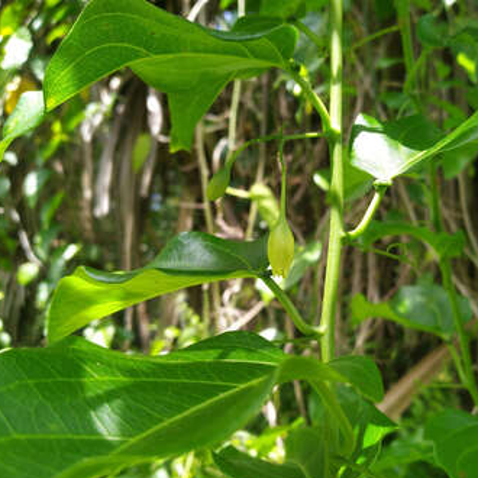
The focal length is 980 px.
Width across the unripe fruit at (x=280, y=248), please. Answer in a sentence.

I'd put it at 0.8 cm.

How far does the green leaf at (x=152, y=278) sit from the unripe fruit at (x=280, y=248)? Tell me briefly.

About 3.9 cm, straight-line.

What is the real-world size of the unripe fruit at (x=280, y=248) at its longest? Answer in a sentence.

I'd guess 1.8 cm.

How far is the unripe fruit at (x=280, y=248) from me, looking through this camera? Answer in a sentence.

That's 29.5 cm.

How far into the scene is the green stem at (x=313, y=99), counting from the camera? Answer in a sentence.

It's about 32.0 cm away.

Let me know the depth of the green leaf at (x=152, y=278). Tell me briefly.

Around 28.7 cm.

